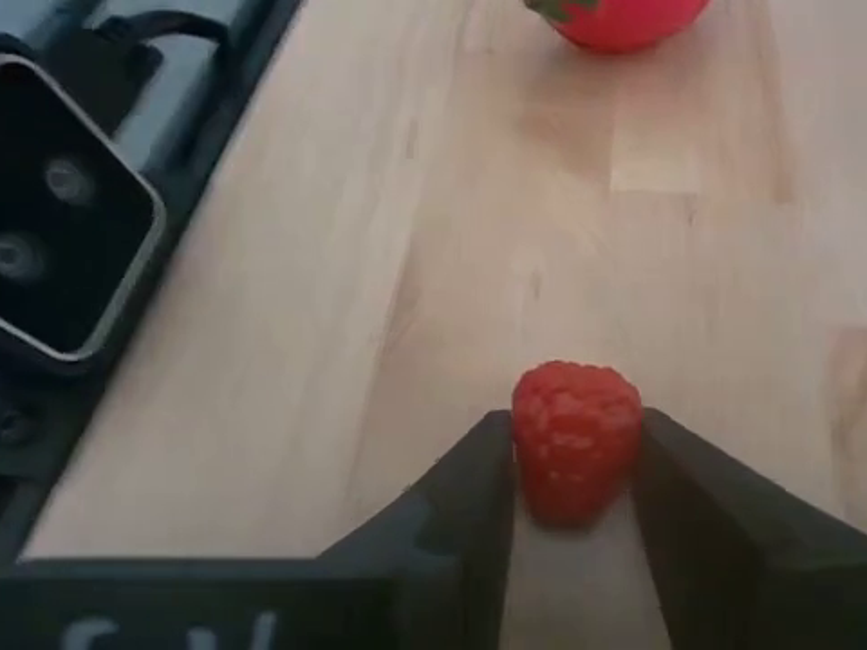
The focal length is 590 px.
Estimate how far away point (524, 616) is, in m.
0.099
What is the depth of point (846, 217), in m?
0.139
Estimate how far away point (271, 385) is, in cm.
12.2
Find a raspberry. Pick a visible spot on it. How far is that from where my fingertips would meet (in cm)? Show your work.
Where the fingertips would meet: at (577, 428), depth ≈ 10.9 cm
Raspberry: at (575, 439), depth ≈ 9.7 cm
Ahead = object depth - fingertip depth = 9.7 - 10.9 = -1.2 cm
Right of the fingertips ≈ -0.2 cm
Down from the fingertips ≈ 0.0 cm
Straight-line distance = sqrt(ahead^2 + right^2 + down^2) = sqrt((-1.2)^2 + (-0.2)^2 + 0.0^2) = 1.2 cm
